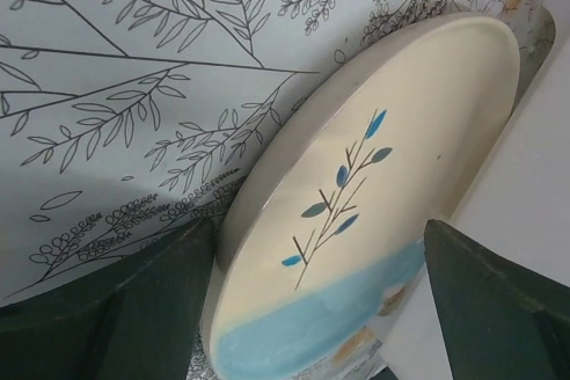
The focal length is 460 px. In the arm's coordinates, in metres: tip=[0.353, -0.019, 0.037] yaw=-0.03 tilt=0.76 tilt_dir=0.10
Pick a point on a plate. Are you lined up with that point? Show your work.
Plate: at (380, 153)
Where the gripper would land if lowered vertically: (278, 194)
Error right in the picture ≈ 0.054 m
Error up in the picture ≈ -0.014 m (as if seen from straight overhead; perspective puts the point's pixel above the landing spot)
Picture right, in the arm's axes = (cos(yaw), sin(yaw)) = (cos(-0.03), sin(-0.03)) = (1.000, -0.030)
Picture up, in the arm's axes = (-sin(yaw), cos(yaw)) = (0.030, 1.000)
Move = error right × picture right + error up × picture up = 0.054 × (1.000, -0.030) + (-0.014) × (0.030, 1.000) = (0.054, -0.016) m
Target = tip + move = (0.353, -0.019) + (0.054, -0.016) = (0.407, -0.035) m
Length of the move = √(0.054² + (-0.016)²) = 0.056 m
Lined up (within 0.02 m)? 0.056 ≥ 0.02, so no
